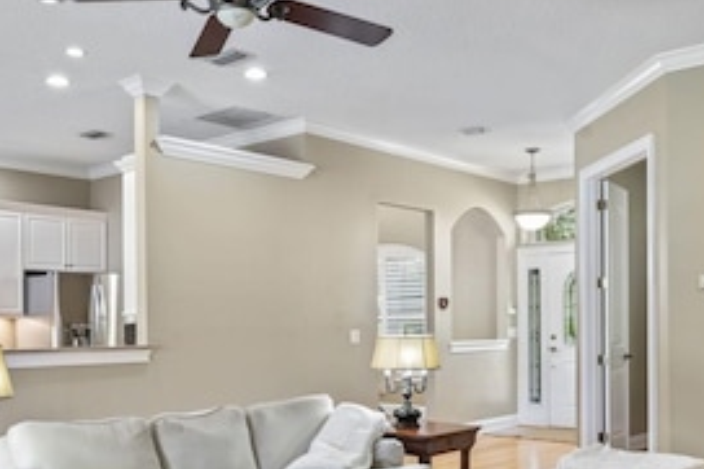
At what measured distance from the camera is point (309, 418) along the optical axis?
4.51 meters

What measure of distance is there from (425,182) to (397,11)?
3.90 metres

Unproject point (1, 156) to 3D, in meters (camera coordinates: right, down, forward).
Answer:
(-3.52, -0.76, 8.47)

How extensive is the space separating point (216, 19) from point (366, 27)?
0.60 meters

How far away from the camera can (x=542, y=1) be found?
457 cm

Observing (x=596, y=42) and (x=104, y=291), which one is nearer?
(x=596, y=42)

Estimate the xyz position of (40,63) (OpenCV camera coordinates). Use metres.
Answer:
(-2.00, -1.08, 5.49)

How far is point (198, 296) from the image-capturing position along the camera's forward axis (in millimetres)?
6329

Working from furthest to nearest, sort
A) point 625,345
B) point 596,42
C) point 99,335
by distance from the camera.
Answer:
point 99,335, point 625,345, point 596,42

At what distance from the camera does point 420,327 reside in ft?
29.3

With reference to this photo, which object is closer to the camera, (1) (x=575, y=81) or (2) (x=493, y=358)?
(1) (x=575, y=81)

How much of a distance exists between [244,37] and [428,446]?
266 cm

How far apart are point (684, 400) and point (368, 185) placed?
354 centimetres

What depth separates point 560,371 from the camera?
31.1 feet

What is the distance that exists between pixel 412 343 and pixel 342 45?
1.87m

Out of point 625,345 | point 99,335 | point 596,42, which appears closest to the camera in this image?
point 596,42

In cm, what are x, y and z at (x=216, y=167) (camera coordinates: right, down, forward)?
(-105, -50, 653)

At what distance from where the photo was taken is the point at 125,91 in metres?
6.16

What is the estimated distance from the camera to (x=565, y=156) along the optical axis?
28.7 ft

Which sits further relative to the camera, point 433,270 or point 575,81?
point 433,270

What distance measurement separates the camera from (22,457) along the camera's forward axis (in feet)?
11.6

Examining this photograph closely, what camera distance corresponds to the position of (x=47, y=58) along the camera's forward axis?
5.37m

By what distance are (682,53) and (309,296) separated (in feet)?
11.4
